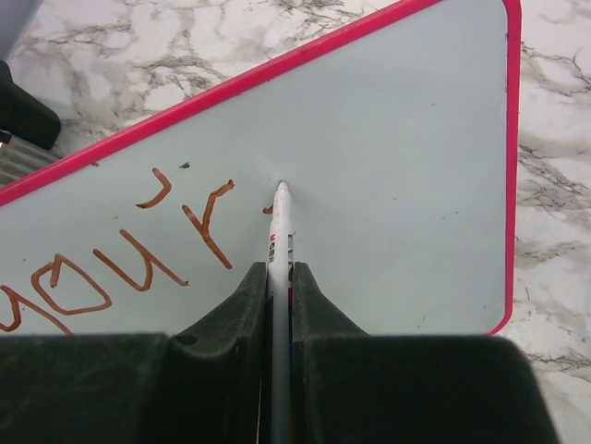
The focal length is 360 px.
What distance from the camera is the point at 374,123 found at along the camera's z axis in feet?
0.57

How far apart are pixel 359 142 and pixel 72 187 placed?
0.13 metres

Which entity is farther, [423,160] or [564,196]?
[564,196]

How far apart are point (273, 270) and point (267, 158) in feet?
0.20

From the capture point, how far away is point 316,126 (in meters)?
0.17

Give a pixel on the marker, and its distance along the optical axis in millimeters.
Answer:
(281, 222), 155 millimeters

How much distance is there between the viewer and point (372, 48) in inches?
6.05

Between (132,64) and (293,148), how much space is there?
16.04 inches

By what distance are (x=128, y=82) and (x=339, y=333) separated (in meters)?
0.49

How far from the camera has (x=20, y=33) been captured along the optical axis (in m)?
0.52

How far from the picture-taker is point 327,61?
0.15m

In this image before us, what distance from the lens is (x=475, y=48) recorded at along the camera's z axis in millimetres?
163

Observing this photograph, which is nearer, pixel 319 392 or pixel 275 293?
pixel 319 392

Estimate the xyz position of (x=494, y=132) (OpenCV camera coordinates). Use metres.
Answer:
(0.105, -0.049, 0.193)

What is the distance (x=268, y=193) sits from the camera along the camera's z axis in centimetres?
18.1

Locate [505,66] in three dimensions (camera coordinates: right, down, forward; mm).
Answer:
(99, -76, 172)

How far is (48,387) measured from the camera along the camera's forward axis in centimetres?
3.6

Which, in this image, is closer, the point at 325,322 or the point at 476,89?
the point at 325,322
